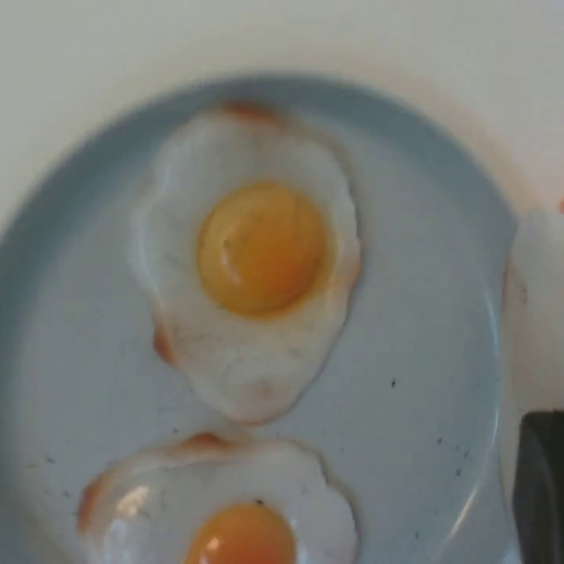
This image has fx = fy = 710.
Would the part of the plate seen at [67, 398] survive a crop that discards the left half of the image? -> no
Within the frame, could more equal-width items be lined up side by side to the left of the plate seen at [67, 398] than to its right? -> no
